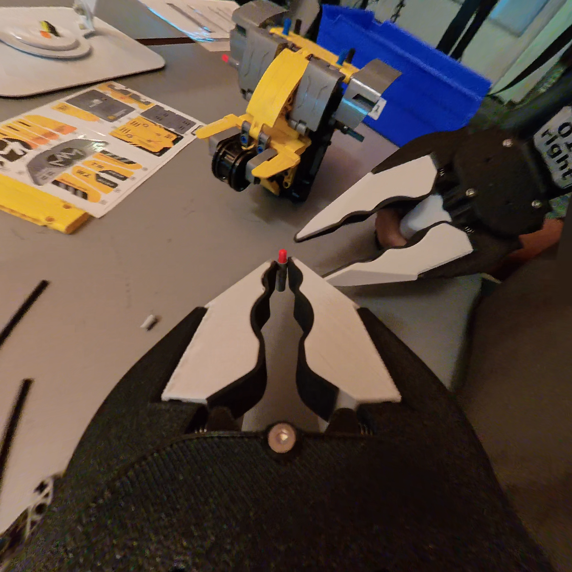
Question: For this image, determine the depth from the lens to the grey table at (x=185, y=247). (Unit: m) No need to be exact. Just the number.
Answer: 0.20

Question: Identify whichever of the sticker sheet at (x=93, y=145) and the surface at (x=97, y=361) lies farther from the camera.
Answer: sticker sheet at (x=93, y=145)

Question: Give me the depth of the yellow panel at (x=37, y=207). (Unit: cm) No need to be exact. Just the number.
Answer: 18

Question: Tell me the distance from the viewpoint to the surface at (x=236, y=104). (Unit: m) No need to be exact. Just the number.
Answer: 0.35

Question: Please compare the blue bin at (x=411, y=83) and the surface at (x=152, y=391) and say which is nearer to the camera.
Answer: surface at (x=152, y=391)

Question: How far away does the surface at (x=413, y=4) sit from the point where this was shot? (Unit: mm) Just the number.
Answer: 4066

